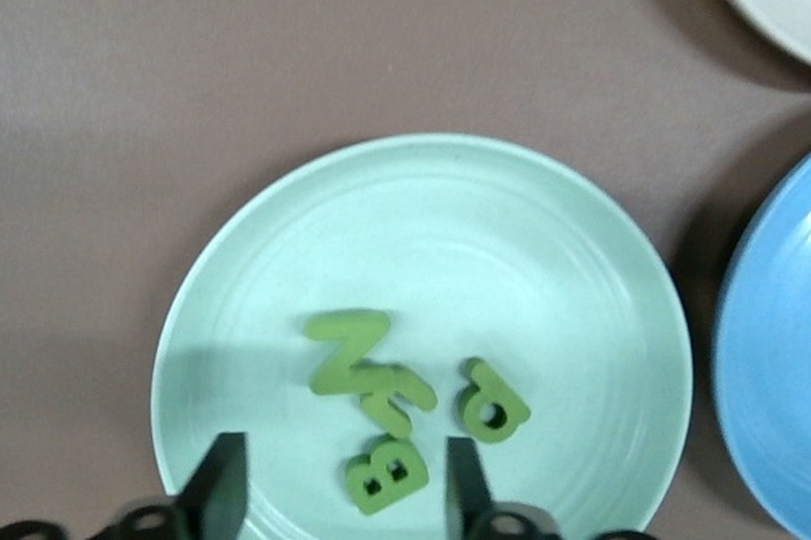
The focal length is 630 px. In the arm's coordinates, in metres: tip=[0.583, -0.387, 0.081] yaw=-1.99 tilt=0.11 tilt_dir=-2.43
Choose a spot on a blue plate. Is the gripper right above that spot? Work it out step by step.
Blue plate: pixel (806, 331)
Spot straight below the gripper: (338, 389)
Offset right in the image ≈ 0.193 m
Offset up in the image ≈ 0.012 m
Image right, in the arm's axes = (cos(yaw), sin(yaw)) = (cos(-1.99), sin(-1.99)) = (-0.407, -0.913)
Image up, in the arm's axes = (-sin(yaw), cos(yaw)) = (0.913, -0.407)
Move = offset right · image right + offset up · image up = 0.193 · (-0.407, -0.913) + 0.012 · (0.913, -0.407) = (-0.068, -0.181) m
New position = tip + move = (0.583, -0.387) + (-0.068, -0.181) = (0.515, -0.568) m
Distance to move = √((-0.068)² + (-0.181)²) = 0.193 m
Lined up (within 0.02 m)? 0.193 ≥ 0.02, so no
